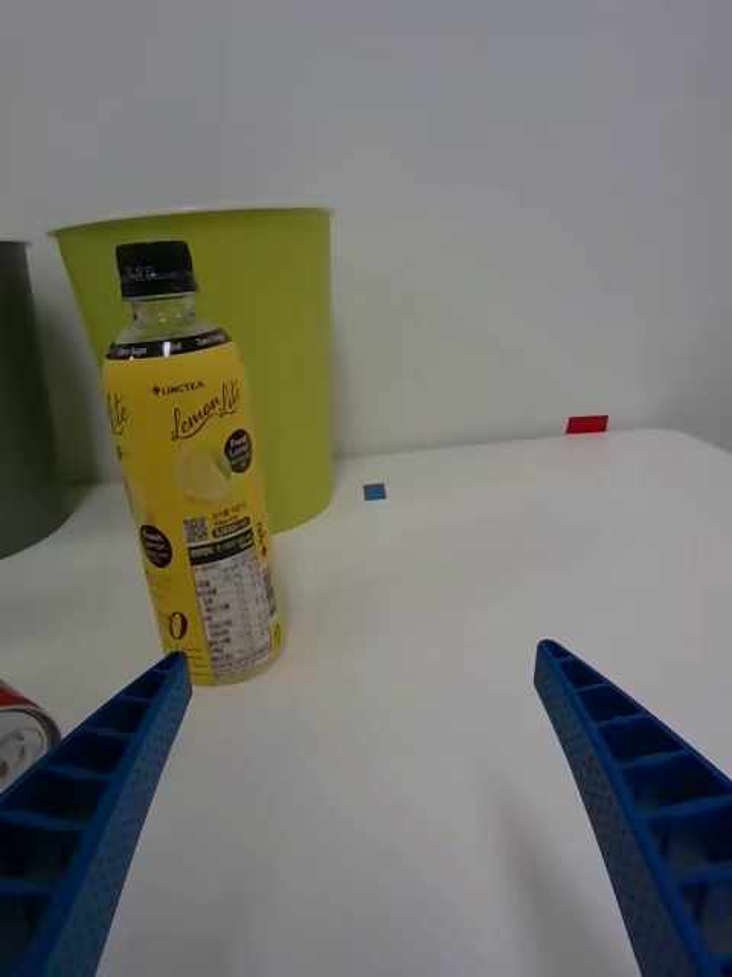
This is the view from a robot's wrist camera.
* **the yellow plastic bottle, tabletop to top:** 0.203 m
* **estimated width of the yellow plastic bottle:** 0.059 m
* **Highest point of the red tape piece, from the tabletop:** 0.015 m
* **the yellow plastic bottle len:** 0.203 m
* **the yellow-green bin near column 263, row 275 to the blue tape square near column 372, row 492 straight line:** 0.212 m
